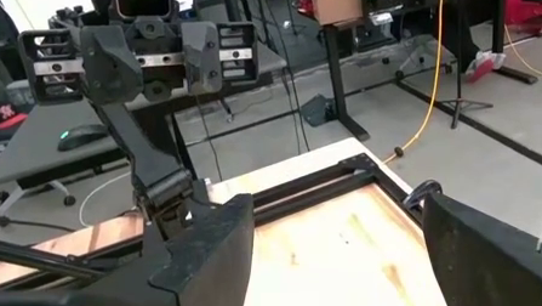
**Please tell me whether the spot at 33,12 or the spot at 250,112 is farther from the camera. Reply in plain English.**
Looks like the spot at 250,112.

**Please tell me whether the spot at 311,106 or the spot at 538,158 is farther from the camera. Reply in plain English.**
Looks like the spot at 311,106.

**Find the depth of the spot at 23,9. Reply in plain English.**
2.76 m, roughly.

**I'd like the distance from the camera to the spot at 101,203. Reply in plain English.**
It's about 2.62 m away.

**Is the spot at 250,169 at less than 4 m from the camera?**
Yes.

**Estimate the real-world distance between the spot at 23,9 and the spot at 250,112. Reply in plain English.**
It's about 1.73 m.

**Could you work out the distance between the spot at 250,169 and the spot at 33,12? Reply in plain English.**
About 1.85 m.

